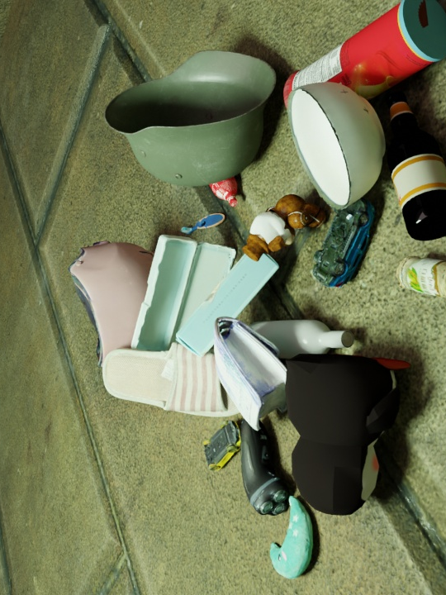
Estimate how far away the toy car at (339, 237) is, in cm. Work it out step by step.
Edges: (367, 200), (324, 285)
Real span ≈ 12.0 cm
Span in the image = √((367 - 324)² + (285 - 200)²) = 95 px
Focal length ≈ 760 px
Depth = focal length × real span / span in the image = 760 × 12.0 / 95 = 96.0 cm
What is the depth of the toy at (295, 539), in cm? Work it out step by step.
Edges: (305, 508), (280, 575)
Real span ≈ 9.5 cm
Span in the image = √((305 - 280)² + (575 - 508)²) = 72 px
Depth = focal length × real span / span in the image = 760 × 9.5 / 72 = 100.3 cm
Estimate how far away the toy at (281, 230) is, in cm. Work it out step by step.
Edges: (243, 253), (316, 204)
Real span ≈ 12.0 cm
Span in the image = √((316 - 243)² + (253 - 204)²) = 88 px
Depth = focal length × real span / span in the image = 760 × 12.0 / 88 = 103.6 cm
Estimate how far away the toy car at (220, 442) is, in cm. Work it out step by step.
Edges: (239, 429), (207, 463)
Real span ≈ 7.2 cm
Span in the image = √((239 - 207)² + (463 - 429)²) = 47 px
Depth = focal length × real span / span in the image = 760 × 7.2 / 47 = 116.4 cm
